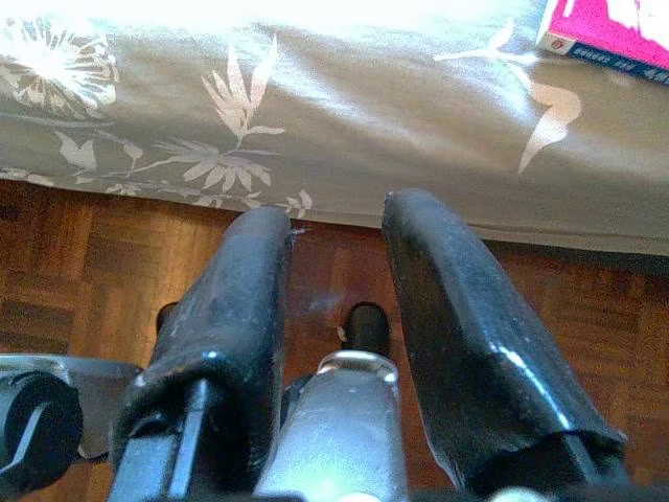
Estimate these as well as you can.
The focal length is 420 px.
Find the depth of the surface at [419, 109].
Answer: Around 0.269 meters
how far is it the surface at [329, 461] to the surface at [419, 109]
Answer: Around 0.212 meters
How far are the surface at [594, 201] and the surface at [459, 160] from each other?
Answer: Around 0.121 meters
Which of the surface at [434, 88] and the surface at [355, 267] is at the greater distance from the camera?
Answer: The surface at [355, 267]
